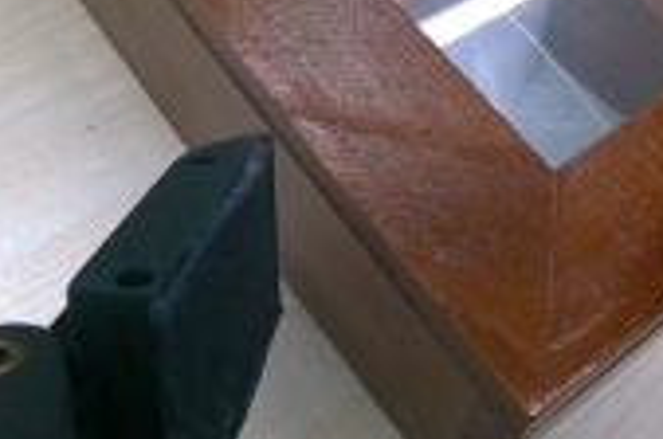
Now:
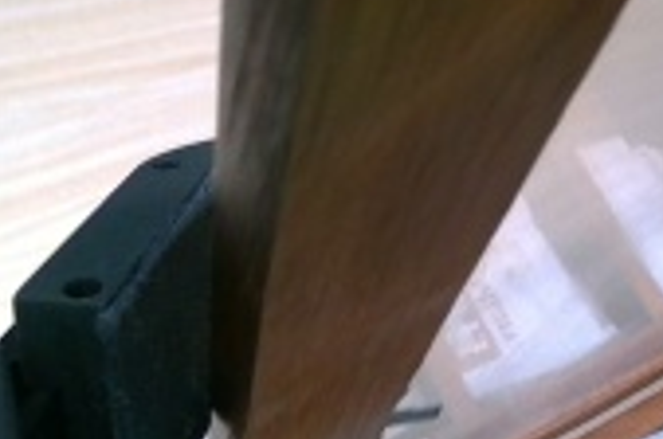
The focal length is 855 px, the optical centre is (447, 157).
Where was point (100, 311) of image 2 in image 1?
on the gripper
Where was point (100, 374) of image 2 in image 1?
on the gripper
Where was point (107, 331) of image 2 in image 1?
on the gripper
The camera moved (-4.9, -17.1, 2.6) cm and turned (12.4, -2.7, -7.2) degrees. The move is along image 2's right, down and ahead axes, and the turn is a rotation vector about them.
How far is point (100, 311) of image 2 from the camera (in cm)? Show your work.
Same point in image 1: it moves with the camera, so can't triangulate
Depth: about 6.7 cm
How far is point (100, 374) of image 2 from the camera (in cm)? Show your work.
Same point in image 1: it moves with the camera, so can't triangulate
Depth: about 6.8 cm
